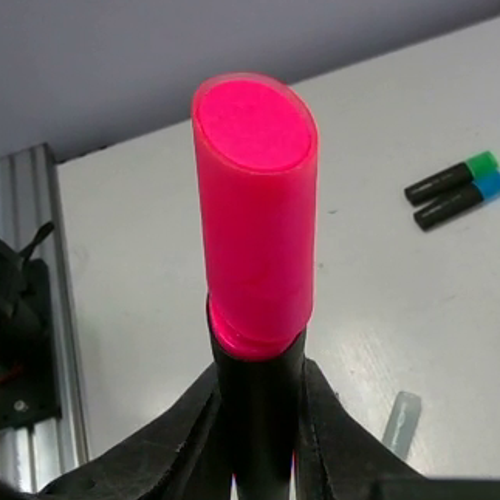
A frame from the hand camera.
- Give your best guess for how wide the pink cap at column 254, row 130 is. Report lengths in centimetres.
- 1.5 centimetres.
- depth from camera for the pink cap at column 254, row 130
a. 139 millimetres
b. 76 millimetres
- b
